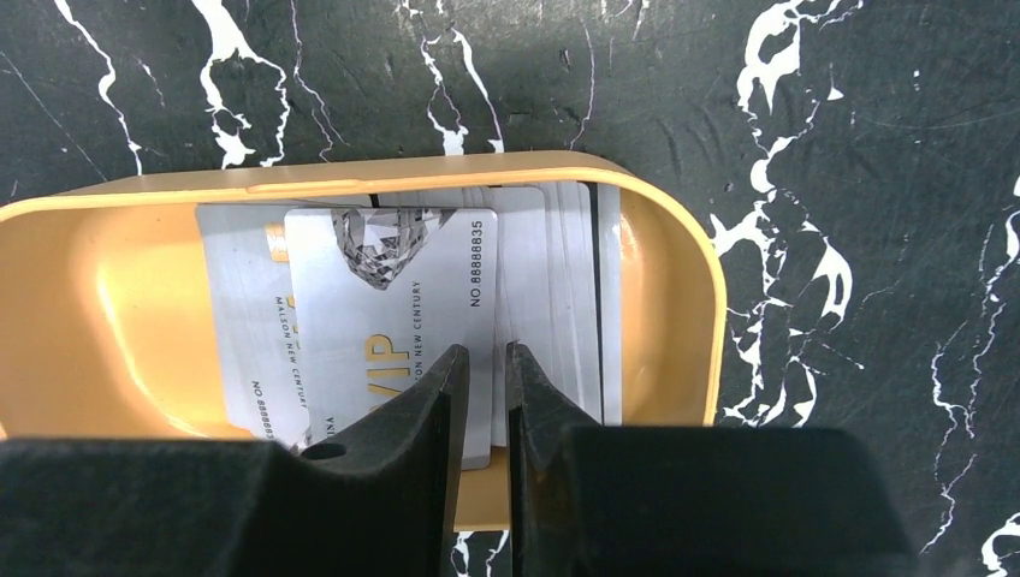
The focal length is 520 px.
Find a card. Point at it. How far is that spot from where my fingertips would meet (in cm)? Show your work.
Where the fingertips would meet: at (483, 355), depth ≈ 14.9 cm
Card: at (391, 265), depth ≈ 14.2 cm
Ahead = object depth − fingertip depth = 14.2 − 14.9 = -0.7 cm
Right of the fingertips ≈ -2.5 cm
Down from the fingertips ≈ -2.5 cm
Total distance = √(ahead² + right² + down²) = √((-0.7)² + (-2.5)² + (-2.5)²) = 3.6 cm
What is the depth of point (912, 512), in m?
0.206
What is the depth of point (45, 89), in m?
0.145
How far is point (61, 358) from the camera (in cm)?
15.1
